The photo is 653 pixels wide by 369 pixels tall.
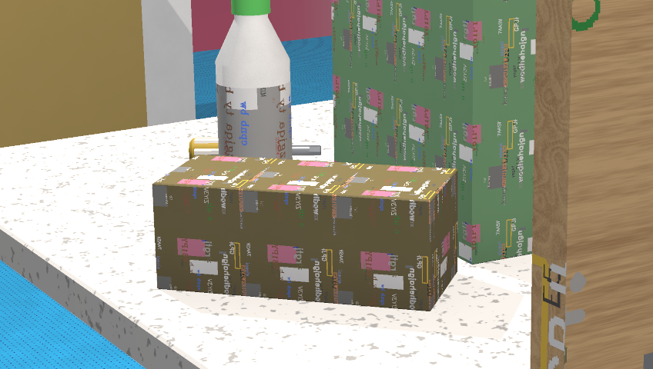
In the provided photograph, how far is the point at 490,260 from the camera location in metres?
1.061

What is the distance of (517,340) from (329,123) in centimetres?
59.8

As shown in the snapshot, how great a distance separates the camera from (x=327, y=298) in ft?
3.229

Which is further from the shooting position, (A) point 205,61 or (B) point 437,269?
(A) point 205,61

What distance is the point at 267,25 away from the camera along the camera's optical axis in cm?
117.3

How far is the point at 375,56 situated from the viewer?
114.1 centimetres

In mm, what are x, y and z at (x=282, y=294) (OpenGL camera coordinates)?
(-29, -71, -993)

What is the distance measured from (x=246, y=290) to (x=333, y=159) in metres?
0.363

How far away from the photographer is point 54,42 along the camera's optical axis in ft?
12.966

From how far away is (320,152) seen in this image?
132.5 centimetres

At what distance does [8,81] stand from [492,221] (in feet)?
9.893

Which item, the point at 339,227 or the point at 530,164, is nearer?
the point at 339,227

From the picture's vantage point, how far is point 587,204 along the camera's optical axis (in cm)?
56.4

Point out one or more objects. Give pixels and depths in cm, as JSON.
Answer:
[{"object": "bottle", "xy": [253, 87], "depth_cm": 116.5}]

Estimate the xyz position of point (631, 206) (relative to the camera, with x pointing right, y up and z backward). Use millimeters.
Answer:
(114, -8, -576)

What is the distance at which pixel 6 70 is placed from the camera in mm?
3901

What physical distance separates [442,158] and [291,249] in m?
0.148

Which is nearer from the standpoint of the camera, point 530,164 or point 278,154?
point 530,164
